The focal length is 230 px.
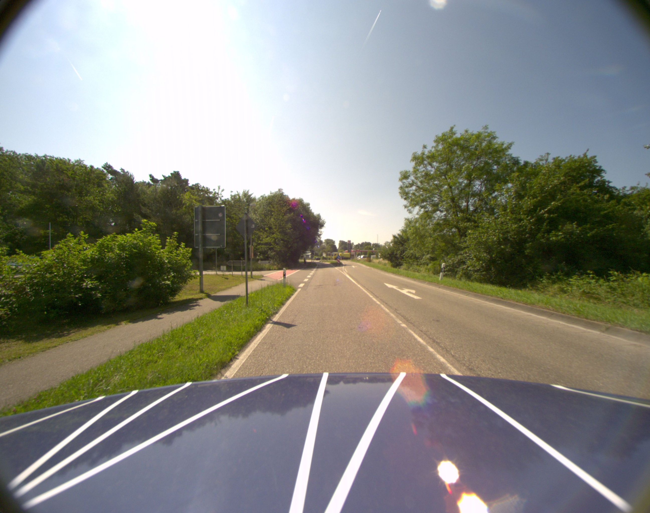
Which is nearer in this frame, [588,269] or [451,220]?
[588,269]

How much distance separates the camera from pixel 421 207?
15312mm

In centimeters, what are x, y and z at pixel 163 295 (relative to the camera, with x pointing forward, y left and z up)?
(836, 597, -133)

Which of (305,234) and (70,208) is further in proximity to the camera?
(305,234)

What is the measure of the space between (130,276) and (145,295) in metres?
0.79

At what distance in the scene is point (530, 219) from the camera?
1056cm

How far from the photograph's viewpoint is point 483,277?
1136 centimetres

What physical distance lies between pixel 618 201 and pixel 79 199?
4972 cm

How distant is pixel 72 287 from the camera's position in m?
7.06

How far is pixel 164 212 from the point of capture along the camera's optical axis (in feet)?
90.7

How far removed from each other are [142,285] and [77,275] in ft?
5.31

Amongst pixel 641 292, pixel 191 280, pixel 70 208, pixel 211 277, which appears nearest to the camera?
pixel 641 292

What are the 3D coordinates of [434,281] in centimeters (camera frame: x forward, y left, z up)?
(1206, -574, -118)

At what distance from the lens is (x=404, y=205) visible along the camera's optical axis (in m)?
16.8

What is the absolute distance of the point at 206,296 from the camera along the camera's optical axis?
1112 cm

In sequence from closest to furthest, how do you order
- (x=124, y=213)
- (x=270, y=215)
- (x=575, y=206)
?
(x=575, y=206)
(x=124, y=213)
(x=270, y=215)

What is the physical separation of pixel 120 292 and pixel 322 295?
7106mm

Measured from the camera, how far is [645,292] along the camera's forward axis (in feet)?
20.7

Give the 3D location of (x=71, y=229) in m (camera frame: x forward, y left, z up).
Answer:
(26.52, 29.57, 3.44)

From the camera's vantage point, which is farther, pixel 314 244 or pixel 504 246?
pixel 314 244

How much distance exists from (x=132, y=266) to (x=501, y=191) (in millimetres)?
15539

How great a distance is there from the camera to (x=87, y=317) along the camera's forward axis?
24.6 ft

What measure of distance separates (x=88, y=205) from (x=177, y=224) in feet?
32.0
